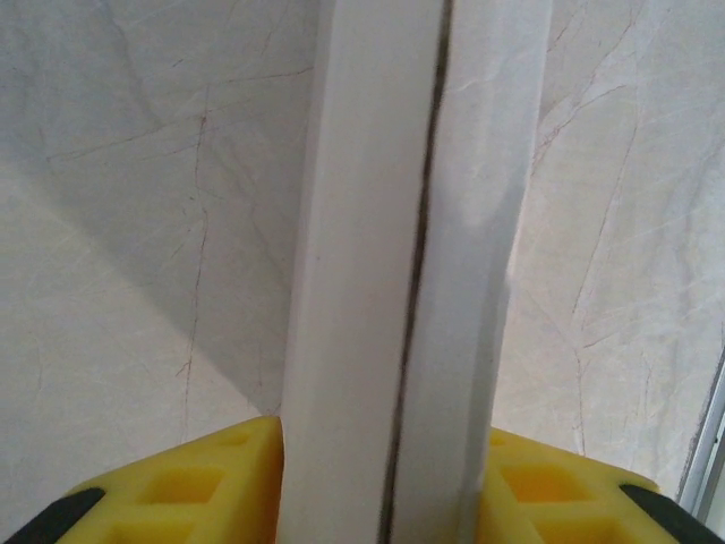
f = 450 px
What distance separates the spot at pixel x=687, y=22 from the camera? Roughly is fine. -> about 219 mm
Which has more distance from the camera: the spot at pixel x=716, y=339 or the spot at pixel x=282, y=120? -> the spot at pixel x=716, y=339
At what distance from the camera does the spot at pixel x=572, y=315 appear? Roughly is fine. -> about 212 mm
What's farther from the viewpoint: the spot at pixel x=337, y=348 or the spot at pixel x=192, y=401? -> the spot at pixel x=192, y=401
Give me the depth of the spot at pixel x=249, y=243. Roughly is fine. -> about 180 mm
What is the true 3D distance from the spot at pixel x=687, y=22 to the spot at pixel x=282, y=120? Roughly is fine. -> about 208 mm
